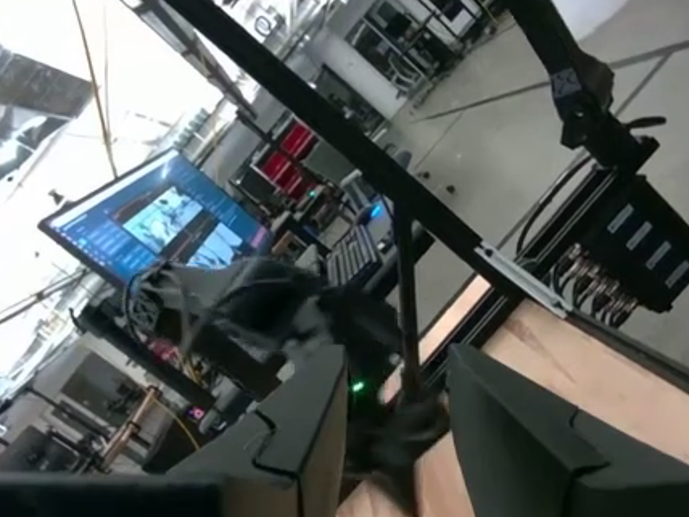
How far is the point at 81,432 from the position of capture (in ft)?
14.488

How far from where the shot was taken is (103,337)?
1273 millimetres

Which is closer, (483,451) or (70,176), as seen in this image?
(483,451)

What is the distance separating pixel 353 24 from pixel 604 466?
5.899 metres

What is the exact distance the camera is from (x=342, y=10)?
5365mm

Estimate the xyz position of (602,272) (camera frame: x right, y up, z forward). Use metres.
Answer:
(0.371, -0.021, 0.742)

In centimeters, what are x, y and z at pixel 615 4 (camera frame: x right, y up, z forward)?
(191.6, 179.7, 367.3)

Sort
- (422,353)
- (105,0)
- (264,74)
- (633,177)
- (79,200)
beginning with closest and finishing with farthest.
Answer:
(264,74), (633,177), (422,353), (79,200), (105,0)

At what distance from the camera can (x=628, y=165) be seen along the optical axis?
2.391 ft

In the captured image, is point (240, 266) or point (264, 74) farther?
point (264, 74)

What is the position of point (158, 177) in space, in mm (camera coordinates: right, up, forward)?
(-510, 220, 1438)

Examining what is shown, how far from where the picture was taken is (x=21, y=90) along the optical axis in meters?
3.312

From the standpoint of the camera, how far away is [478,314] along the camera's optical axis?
78.6 centimetres

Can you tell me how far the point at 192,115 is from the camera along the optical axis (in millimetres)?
4916

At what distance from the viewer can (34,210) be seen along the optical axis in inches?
175.97

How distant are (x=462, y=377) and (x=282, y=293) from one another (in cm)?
37.7

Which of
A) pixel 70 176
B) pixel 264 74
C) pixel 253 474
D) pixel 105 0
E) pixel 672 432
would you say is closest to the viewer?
pixel 253 474

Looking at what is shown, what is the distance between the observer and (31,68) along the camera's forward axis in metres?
3.249

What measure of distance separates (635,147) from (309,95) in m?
0.460

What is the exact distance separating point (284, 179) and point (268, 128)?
2.236 ft

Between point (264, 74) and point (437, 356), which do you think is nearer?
point (264, 74)

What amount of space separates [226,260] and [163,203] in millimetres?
216

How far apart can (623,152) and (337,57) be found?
16.808 ft
